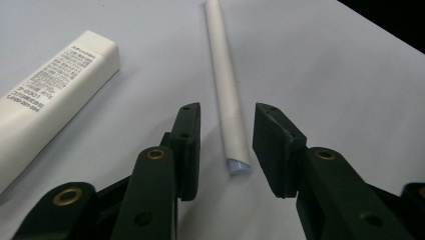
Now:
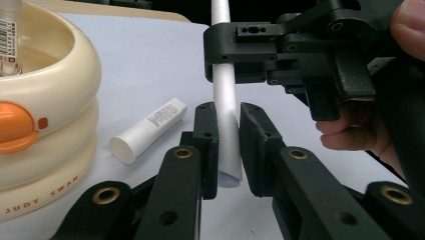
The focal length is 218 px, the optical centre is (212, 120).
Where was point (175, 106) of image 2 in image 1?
[88, 49]
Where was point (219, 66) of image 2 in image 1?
moved
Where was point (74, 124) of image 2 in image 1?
out of view
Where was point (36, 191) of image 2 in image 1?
out of view
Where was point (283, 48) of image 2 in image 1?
moved
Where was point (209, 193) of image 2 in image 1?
on the gripper
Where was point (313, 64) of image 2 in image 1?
out of view
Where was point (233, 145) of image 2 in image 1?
moved
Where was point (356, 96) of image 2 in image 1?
out of view
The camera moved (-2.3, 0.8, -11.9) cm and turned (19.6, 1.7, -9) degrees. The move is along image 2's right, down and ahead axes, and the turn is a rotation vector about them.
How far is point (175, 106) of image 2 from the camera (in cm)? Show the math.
In image 1: (88, 49)
Lens distortion: small
Corrected for the turn = (88, 49) rotated by (-19.6, -1.7, 9) degrees = (94, 107)
Disparity in x = 94 − 175 = -81 px
Pixels from centre = 94 − 212 = -118 px
Depth = (focal length × move right − pixels from centre × move ahead) ÷ disparity = (218 × (-2.3) − (-118) × (-11.9)) ÷ (-81) = (-501.4 − 1404.2) ÷ (-81) = -1905.6 ÷ (-81) = 23.5 cm
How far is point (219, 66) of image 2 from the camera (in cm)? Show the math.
In image 1: it moved, so can't triangulate
Depth by eye ≈ 12.7 cm
